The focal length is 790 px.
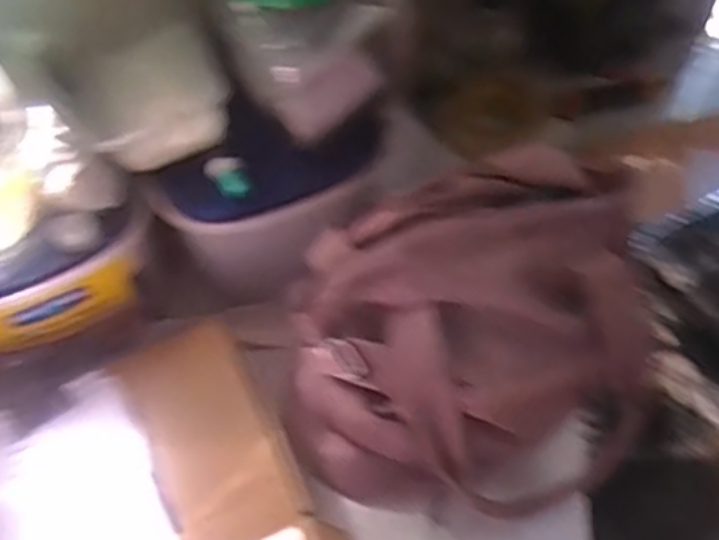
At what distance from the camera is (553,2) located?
0.926m

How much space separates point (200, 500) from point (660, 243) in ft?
1.604

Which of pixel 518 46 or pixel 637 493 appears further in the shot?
pixel 518 46

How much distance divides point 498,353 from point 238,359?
0.251 m

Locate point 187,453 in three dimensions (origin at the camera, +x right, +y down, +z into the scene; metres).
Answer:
(-0.145, 0.154, 0.672)

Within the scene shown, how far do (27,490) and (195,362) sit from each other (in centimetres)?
17.0

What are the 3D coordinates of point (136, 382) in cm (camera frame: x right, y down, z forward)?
(-19.7, 9.9, 70.5)

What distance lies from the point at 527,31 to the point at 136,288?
54.0 centimetres

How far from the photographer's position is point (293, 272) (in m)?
0.769

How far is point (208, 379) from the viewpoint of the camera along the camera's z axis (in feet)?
2.295

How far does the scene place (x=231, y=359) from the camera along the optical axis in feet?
2.330

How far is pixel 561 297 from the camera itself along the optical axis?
22.69 inches

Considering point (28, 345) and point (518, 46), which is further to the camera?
point (518, 46)

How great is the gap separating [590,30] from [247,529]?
696mm

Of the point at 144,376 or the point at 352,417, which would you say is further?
the point at 144,376

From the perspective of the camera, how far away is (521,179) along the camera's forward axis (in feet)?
2.000

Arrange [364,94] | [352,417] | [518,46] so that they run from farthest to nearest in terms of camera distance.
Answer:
[518,46]
[364,94]
[352,417]

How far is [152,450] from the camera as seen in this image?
663 mm

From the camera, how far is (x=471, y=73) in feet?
3.074

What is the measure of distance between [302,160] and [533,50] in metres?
0.390

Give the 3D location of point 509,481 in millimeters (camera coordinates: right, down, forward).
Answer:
(129, 182, 686)

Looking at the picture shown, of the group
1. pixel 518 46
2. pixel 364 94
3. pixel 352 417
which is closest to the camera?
pixel 352 417

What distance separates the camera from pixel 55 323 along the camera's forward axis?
70.8cm
